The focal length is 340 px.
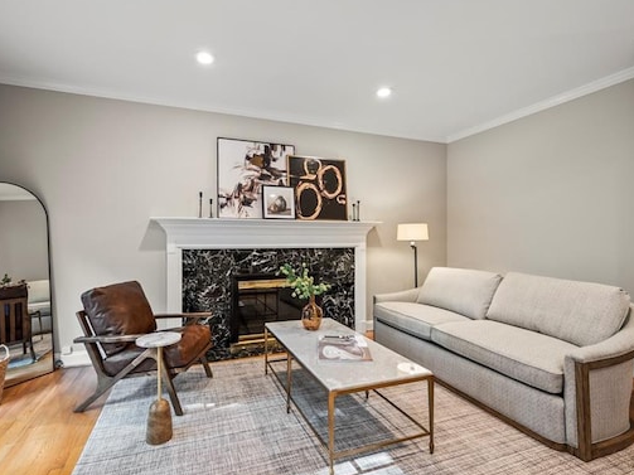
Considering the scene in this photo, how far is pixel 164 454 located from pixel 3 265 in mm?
2251

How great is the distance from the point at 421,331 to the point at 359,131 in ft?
8.75

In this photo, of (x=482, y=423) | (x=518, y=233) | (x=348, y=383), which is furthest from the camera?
(x=518, y=233)

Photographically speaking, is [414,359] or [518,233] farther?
[518,233]

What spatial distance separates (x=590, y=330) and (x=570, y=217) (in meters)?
1.57

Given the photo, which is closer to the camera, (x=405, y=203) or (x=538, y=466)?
(x=538, y=466)

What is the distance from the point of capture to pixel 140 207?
11.3 feet

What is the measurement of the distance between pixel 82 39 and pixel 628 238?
4.79 metres

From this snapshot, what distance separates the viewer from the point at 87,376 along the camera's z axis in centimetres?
300

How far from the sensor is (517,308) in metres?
3.03

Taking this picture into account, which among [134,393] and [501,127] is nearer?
[134,393]

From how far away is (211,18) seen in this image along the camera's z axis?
7.32ft

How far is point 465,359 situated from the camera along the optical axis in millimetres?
2728

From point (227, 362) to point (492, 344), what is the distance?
2420mm

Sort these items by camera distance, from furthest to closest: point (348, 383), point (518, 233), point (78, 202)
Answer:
point (518, 233) → point (78, 202) → point (348, 383)

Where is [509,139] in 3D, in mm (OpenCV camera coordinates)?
(2287, -1175, 4215)

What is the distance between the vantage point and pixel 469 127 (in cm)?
466

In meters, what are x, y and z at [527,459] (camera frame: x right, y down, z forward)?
(1.18, 1.25, 2.02)

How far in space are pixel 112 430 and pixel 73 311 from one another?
1.54 meters

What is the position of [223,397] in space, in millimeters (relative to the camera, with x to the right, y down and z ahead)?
(-737, 1252, 2655)

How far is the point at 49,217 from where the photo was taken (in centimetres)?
311

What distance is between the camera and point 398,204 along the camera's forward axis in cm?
479

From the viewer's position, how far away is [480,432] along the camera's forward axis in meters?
2.27
